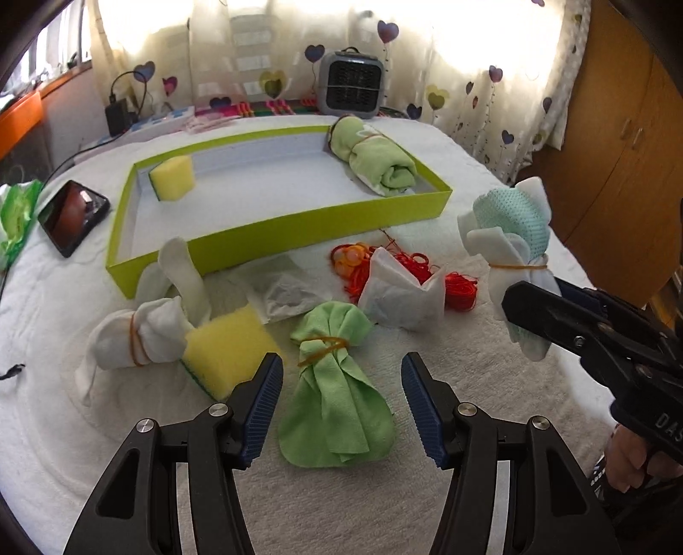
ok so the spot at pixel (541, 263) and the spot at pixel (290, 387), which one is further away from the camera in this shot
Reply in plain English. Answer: It would be the spot at pixel (290, 387).
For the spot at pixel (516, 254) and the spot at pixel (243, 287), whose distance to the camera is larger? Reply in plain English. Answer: Probably the spot at pixel (243, 287).
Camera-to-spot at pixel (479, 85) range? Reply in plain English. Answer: It's 53.8 centimetres away.
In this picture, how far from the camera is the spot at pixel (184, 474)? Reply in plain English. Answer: Its depth is about 9.0 centimetres.
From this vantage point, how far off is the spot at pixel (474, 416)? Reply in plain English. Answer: I'd estimate 6.9 centimetres.
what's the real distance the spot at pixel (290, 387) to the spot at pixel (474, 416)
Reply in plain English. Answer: About 9.3 centimetres.
